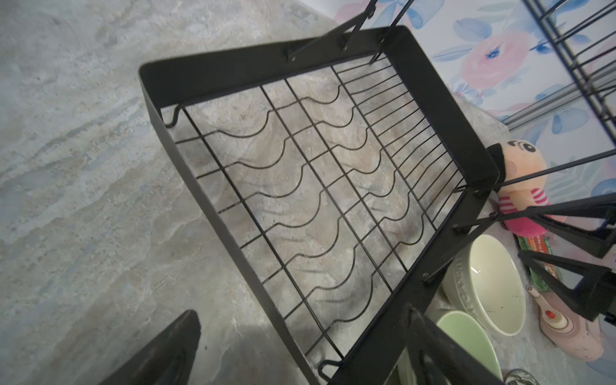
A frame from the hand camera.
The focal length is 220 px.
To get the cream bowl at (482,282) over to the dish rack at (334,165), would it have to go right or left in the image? Left
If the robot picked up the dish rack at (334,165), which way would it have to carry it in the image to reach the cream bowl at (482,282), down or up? Down
